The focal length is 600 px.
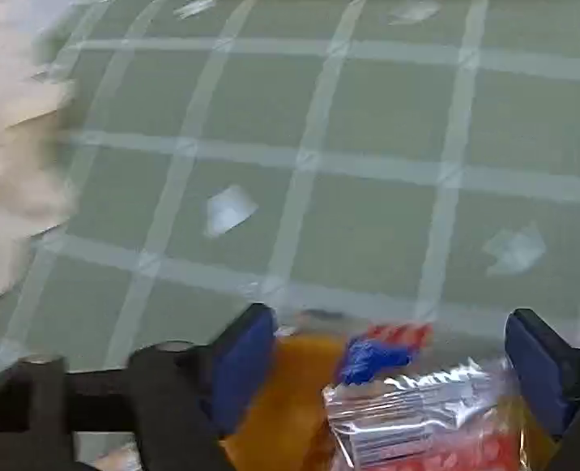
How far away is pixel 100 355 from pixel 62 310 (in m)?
0.025

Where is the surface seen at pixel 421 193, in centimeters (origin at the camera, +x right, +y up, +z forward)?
(4.2, 1.3, 18.4)

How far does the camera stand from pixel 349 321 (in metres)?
0.172

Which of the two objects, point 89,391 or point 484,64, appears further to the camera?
point 484,64

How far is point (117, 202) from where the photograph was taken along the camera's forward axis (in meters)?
0.216

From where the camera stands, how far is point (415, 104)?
20.1 centimetres

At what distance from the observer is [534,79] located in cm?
19.3

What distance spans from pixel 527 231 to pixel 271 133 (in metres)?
0.098

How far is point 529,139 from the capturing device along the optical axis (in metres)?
0.182

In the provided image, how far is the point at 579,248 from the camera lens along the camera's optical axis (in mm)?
160

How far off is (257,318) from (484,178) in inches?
3.83

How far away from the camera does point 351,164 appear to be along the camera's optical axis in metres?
0.197

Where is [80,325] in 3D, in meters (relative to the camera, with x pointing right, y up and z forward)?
(-0.075, -0.033, 0.197)

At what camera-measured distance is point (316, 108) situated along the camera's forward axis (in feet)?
0.697

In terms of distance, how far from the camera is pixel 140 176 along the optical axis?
0.219 meters

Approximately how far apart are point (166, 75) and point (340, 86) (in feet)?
0.254

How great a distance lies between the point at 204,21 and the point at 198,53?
1.9 centimetres

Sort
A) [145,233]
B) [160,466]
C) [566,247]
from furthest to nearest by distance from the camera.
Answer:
[145,233] → [566,247] → [160,466]

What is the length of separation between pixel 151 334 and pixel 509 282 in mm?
114

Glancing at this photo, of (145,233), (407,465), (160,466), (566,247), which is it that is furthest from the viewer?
(145,233)

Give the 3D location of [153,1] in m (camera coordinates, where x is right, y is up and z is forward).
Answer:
(-0.069, 0.110, 0.260)

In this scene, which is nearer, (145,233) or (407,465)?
(407,465)

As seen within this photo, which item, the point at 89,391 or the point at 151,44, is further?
the point at 151,44
